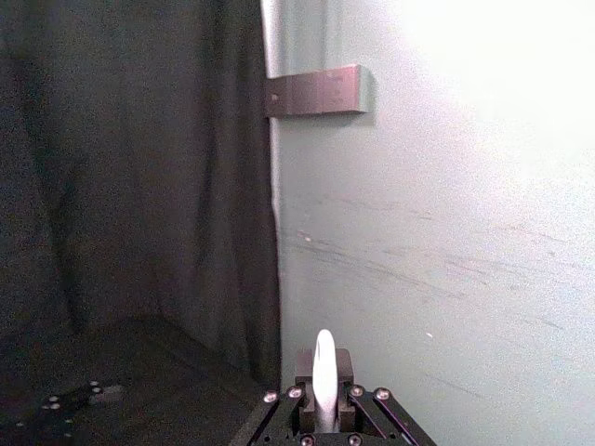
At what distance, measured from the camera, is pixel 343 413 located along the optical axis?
0.123 metres

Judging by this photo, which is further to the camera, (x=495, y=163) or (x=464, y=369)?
(x=464, y=369)

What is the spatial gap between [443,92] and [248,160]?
1.520ft

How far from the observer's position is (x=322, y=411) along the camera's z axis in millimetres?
127

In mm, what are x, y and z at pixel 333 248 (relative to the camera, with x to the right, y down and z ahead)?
(85, 59, 863)

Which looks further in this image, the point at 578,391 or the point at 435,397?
the point at 435,397

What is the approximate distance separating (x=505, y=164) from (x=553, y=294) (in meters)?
0.220

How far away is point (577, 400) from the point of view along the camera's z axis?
0.582m

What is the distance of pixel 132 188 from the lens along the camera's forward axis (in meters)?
0.811

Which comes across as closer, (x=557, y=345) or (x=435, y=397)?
(x=557, y=345)

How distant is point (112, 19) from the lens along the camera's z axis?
71.6 centimetres

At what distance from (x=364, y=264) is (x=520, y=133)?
1.277 feet

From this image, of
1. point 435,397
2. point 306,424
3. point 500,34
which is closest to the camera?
point 306,424

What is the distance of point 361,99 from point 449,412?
0.650m

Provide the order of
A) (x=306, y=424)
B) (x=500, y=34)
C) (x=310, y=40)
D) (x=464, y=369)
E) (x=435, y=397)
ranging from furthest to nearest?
1. (x=310, y=40)
2. (x=435, y=397)
3. (x=464, y=369)
4. (x=500, y=34)
5. (x=306, y=424)

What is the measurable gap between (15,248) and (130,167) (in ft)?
0.874

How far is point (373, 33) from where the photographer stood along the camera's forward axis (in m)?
0.702

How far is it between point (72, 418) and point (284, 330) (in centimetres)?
66.2

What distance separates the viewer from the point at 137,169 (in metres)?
0.806

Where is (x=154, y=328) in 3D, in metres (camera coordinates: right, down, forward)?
(-0.326, 0.241, 0.837)

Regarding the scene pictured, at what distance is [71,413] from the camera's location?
407 mm

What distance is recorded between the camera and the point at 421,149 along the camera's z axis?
682 mm

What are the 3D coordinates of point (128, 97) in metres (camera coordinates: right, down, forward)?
(-0.352, -0.265, 0.761)
